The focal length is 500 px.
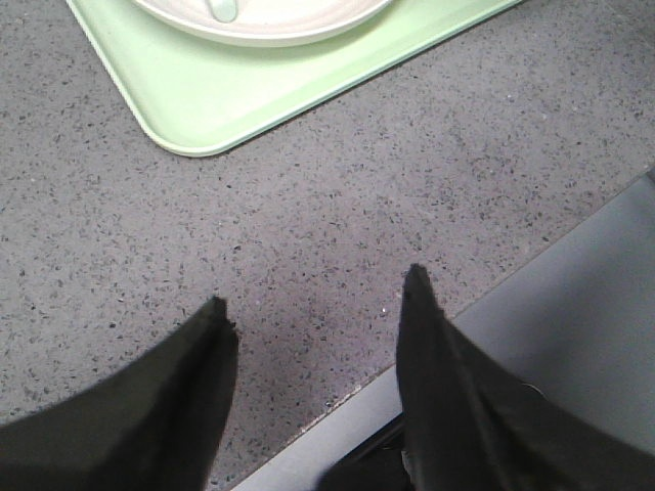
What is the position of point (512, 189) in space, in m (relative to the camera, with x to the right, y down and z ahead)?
(0.111, -0.020, 0.305)

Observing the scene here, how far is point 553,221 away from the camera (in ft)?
0.982

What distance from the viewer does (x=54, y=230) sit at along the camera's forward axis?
0.273 meters

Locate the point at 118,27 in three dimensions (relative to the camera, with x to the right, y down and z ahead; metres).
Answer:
(-0.134, -0.125, 0.322)

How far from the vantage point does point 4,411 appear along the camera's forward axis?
0.239m

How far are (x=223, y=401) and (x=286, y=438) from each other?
5.83 inches

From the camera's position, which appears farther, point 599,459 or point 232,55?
point 232,55

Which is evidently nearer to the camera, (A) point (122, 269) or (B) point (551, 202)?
(A) point (122, 269)

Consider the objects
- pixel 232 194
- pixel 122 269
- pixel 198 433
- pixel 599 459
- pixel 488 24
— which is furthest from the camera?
pixel 488 24

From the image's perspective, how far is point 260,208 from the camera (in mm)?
288

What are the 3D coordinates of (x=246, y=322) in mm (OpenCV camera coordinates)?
(-43, 52, 263)

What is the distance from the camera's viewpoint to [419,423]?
0.109 m

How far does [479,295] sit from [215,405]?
0.672 ft

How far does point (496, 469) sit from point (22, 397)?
0.245 metres

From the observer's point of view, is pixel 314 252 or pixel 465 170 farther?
pixel 465 170

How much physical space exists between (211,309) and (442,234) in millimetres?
204

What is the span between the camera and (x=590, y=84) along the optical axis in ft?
1.114

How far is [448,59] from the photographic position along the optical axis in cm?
33.9

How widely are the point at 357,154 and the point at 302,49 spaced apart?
83 millimetres

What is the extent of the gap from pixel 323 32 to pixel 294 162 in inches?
3.37

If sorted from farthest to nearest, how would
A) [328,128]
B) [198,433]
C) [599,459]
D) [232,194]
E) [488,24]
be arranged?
[488,24], [328,128], [232,194], [198,433], [599,459]

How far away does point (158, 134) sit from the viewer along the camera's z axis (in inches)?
11.45

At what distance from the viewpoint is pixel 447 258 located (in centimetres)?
28.5
